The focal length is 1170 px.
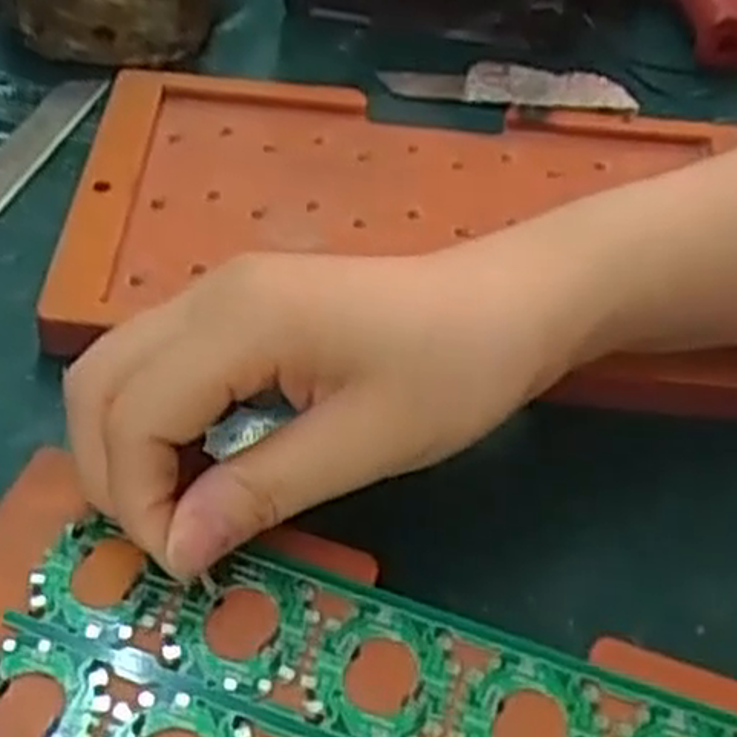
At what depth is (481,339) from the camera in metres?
0.28

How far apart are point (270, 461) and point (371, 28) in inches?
11.31

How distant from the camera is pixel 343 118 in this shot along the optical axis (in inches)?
16.76

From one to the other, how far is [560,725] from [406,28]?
0.33 m

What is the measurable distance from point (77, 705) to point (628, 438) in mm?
179

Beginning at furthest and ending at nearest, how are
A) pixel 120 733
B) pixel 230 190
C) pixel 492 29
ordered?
pixel 492 29 → pixel 230 190 → pixel 120 733

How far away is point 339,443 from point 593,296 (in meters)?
0.07

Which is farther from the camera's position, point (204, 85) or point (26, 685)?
point (204, 85)

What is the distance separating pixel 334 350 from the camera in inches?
10.52

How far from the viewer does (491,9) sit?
490mm

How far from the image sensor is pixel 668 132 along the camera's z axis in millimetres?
437

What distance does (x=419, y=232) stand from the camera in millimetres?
391

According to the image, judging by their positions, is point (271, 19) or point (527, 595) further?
point (271, 19)

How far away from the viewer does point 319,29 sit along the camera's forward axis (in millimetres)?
496

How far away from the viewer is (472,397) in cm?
27.9

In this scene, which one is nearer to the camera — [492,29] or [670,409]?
[670,409]

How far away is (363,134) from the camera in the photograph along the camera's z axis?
1.389 ft

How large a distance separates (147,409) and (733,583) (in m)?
0.16

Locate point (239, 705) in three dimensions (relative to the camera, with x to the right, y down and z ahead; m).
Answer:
(-0.028, 0.073, 0.257)

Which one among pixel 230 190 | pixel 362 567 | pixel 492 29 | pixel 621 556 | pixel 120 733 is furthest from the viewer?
pixel 492 29

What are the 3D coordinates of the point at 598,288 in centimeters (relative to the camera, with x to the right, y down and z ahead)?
(5.7, -2.0, 29.3)

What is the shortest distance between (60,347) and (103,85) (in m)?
0.15

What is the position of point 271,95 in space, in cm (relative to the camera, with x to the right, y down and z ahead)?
(-3.6, -10.1, 42.7)
